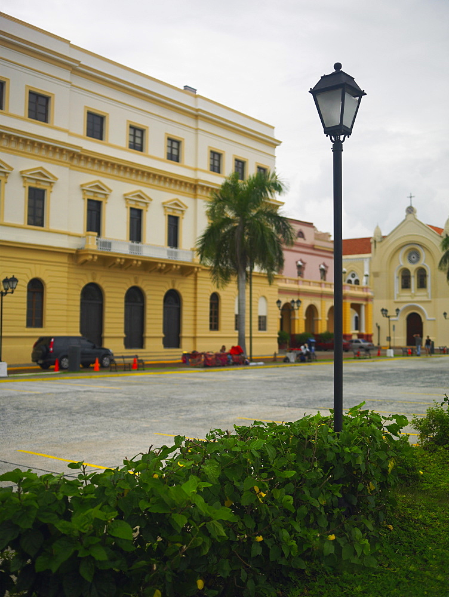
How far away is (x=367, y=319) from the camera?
67.4m

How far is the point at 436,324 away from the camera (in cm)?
6775

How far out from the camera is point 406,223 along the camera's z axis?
2817 inches

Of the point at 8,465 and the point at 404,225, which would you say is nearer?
the point at 8,465

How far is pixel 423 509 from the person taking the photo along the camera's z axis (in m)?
5.00

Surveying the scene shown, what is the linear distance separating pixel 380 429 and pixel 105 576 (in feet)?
9.93

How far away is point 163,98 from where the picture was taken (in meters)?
35.9

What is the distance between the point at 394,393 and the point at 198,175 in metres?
25.3

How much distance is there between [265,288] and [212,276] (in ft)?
27.4

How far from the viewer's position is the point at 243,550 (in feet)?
10.9

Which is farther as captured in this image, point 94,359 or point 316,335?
point 316,335

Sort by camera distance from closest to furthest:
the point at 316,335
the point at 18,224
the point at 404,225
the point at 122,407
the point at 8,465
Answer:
the point at 8,465 < the point at 122,407 < the point at 18,224 < the point at 316,335 < the point at 404,225

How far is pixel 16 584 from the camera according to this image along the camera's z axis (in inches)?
102

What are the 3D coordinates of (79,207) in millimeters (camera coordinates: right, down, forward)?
(-8029, -5049, 31609)

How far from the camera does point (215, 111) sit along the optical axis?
3950 cm

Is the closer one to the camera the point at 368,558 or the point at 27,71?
the point at 368,558

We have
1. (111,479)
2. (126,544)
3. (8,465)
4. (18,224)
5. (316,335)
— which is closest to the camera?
(126,544)

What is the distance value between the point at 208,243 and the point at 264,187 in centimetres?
441

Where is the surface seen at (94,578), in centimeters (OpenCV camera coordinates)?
(-60, 128, 261)

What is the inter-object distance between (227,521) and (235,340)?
37.0m

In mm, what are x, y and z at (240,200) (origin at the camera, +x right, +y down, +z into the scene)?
(871, -5373, 31375)

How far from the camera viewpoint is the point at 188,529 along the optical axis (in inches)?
120

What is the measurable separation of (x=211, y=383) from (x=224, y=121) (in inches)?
974
